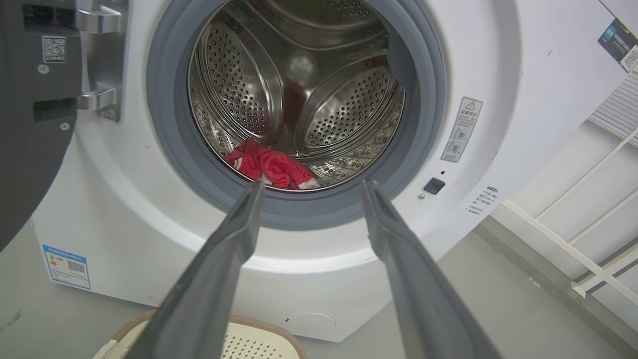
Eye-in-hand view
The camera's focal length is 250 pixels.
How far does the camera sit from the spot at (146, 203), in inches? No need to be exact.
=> Approximately 14 inches
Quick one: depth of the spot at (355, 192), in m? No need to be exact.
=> Approximately 0.39 metres
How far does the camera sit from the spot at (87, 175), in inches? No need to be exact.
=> Approximately 12 inches
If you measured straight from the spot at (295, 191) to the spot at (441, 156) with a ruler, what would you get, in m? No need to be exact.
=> Approximately 0.25 metres
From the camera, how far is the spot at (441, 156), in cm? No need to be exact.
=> Approximately 32 centimetres
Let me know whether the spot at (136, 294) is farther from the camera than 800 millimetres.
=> No
